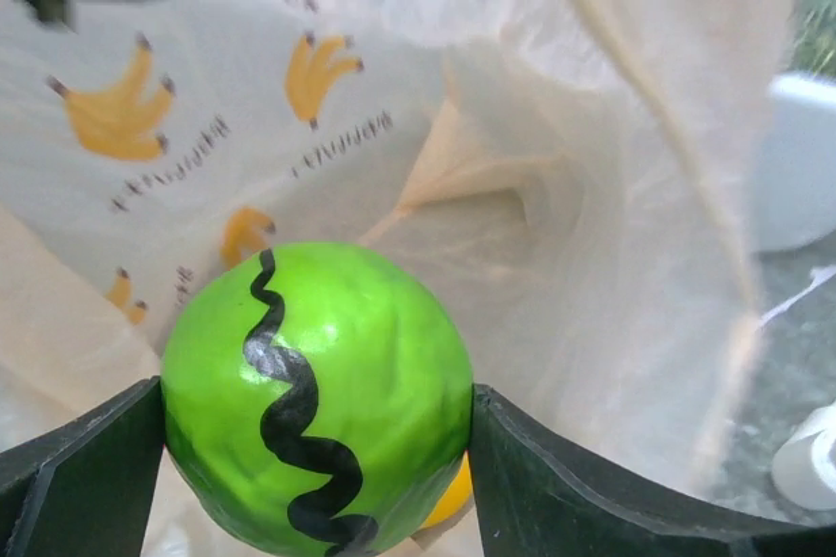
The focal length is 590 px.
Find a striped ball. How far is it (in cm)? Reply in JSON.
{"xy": [316, 400], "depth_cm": 11.8}
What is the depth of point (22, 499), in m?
0.080
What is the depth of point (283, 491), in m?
0.120
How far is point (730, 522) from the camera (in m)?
0.064
